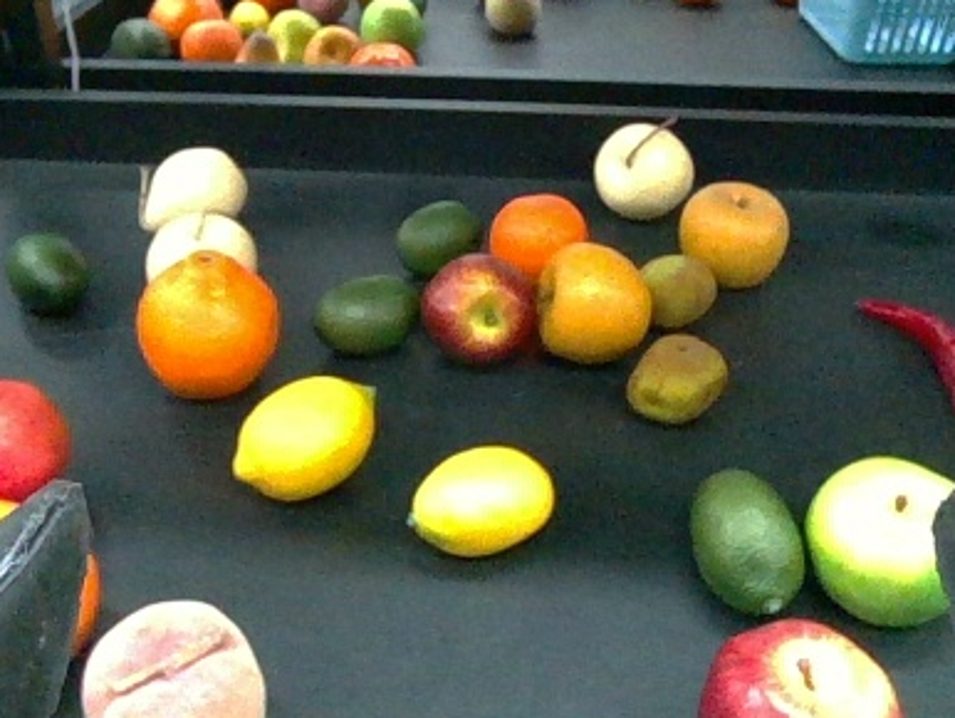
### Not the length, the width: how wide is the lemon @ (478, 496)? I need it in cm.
8.9 cm

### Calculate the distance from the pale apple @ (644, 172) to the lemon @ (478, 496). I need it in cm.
47.1 cm

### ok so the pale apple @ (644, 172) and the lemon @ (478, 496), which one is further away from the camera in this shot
The pale apple

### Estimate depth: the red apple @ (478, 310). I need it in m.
0.743 m

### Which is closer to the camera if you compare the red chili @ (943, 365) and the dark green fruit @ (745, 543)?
The dark green fruit

